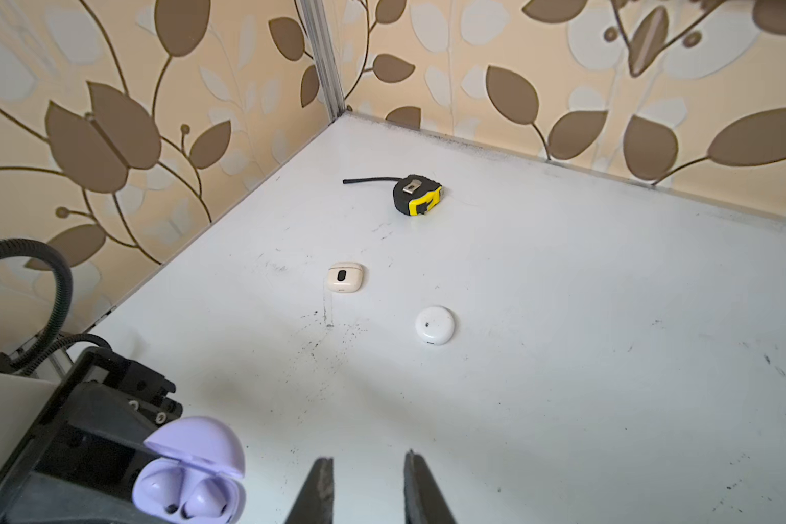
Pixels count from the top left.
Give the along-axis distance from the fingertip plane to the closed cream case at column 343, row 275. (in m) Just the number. 0.40
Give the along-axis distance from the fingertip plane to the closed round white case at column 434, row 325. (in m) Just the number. 0.31
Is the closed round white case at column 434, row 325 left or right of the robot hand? right
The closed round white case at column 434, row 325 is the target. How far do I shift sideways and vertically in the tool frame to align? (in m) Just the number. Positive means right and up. (0.09, -0.15)
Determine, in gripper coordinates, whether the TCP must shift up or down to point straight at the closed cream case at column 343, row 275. down
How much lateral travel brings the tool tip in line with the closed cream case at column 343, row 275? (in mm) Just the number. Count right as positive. -32
